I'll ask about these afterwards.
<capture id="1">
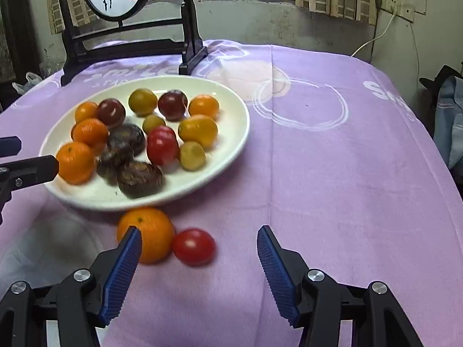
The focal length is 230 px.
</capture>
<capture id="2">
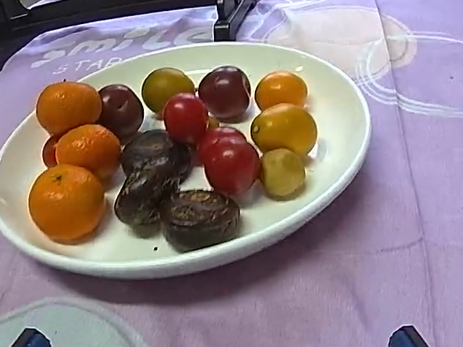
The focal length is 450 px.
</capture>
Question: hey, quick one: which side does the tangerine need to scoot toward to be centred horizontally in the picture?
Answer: right

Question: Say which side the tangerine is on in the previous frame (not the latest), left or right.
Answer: left

